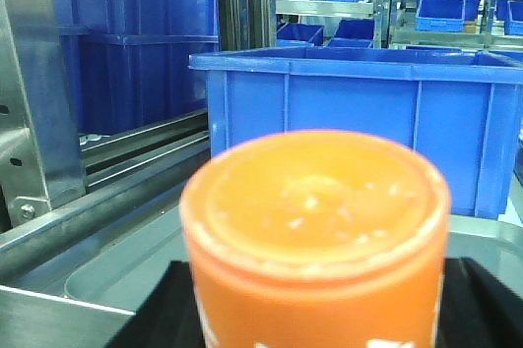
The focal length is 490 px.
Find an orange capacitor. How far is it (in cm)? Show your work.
Pixel: (315, 235)
Edges: (191, 270), (442, 270)
Size in the image = 442 - 191 = 251 px
Real size: about 4.2 cm
Distance from the camera = focal length * real size / size in the image = 490 * 4.2 / 251 = 8.2 cm
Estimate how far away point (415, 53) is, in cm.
87.4
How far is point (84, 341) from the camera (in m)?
0.32
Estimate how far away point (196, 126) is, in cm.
93.9
